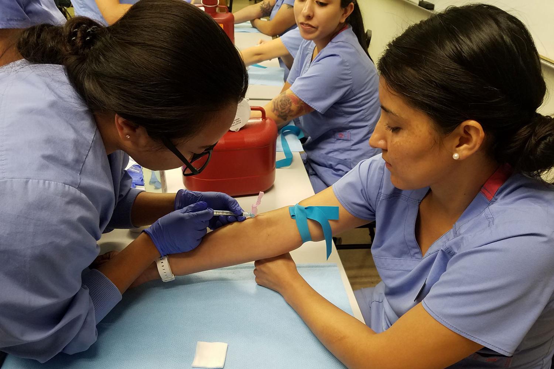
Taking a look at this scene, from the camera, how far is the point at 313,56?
190 cm

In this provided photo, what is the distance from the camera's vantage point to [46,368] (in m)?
0.78

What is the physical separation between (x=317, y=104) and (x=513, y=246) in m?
1.06

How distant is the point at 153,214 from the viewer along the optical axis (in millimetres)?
1164

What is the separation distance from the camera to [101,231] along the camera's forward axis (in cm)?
90

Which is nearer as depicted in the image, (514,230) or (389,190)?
(514,230)

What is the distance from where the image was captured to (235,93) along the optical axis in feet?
2.69

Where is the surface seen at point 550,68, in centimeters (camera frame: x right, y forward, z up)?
(110, 158, 47)

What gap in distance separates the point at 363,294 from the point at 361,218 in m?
0.26

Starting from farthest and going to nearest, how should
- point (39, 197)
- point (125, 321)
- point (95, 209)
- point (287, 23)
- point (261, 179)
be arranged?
point (287, 23) > point (261, 179) > point (125, 321) > point (95, 209) > point (39, 197)

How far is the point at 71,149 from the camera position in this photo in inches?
28.3

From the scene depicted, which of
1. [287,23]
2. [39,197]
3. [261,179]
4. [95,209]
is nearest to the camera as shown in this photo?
[39,197]

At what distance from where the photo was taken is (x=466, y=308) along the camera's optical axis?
71 cm

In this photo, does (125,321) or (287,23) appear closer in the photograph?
(125,321)

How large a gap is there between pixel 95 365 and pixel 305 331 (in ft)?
1.44

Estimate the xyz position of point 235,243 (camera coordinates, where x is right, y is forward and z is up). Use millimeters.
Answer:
(-111, 1063, -160)

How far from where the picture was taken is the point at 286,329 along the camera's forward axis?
89 centimetres

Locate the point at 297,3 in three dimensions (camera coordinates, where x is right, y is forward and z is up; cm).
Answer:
(9, 181, 83)

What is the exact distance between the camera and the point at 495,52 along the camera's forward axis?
711mm

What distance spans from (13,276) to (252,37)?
2608mm

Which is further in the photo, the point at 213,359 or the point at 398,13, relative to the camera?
the point at 398,13

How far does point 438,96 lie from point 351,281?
5.21 feet

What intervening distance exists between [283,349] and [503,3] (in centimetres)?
195
